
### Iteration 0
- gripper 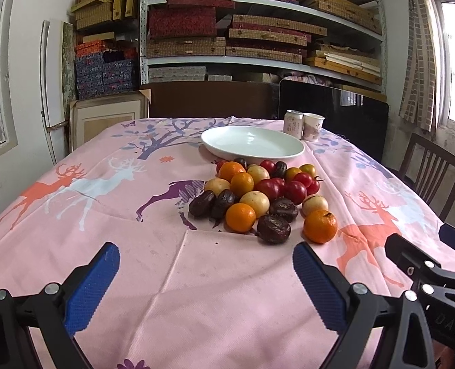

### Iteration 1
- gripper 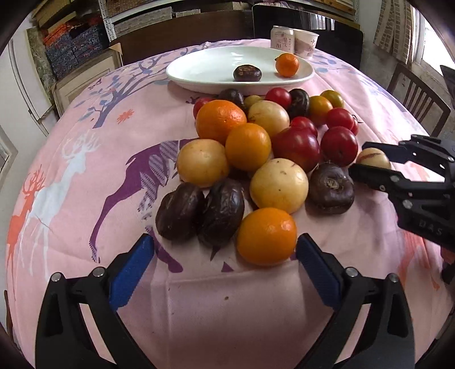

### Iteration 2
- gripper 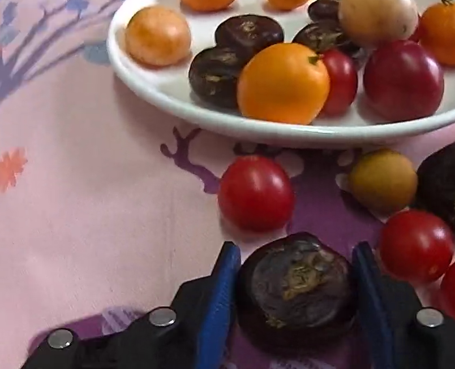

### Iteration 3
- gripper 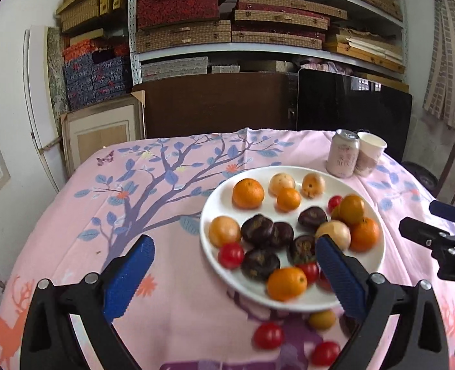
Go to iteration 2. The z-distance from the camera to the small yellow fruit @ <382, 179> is 12.6 centimetres.
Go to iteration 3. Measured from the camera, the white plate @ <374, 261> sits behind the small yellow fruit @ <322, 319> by 3.7 centimetres.
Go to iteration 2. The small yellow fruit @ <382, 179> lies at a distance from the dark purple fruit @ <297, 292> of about 5.7 centimetres.
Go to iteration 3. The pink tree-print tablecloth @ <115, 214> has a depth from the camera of 30.3 centimetres.
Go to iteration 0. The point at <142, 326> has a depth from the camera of 13.5 centimetres.
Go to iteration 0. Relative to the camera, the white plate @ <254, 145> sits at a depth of 56.6 centimetres.
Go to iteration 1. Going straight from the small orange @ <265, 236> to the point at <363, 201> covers 11.0 centimetres.
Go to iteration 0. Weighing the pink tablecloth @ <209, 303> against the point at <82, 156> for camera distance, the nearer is the pink tablecloth @ <209, 303>.
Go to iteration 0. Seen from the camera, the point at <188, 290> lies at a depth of 18.1 centimetres.
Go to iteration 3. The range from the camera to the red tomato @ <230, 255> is 20.0 centimetres.
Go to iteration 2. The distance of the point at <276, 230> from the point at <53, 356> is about 9.7 centimetres.
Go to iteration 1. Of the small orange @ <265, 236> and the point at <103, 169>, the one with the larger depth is the point at <103, 169>.
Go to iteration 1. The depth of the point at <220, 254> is 11.5 centimetres.
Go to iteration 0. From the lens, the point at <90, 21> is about 98.9 centimetres away.
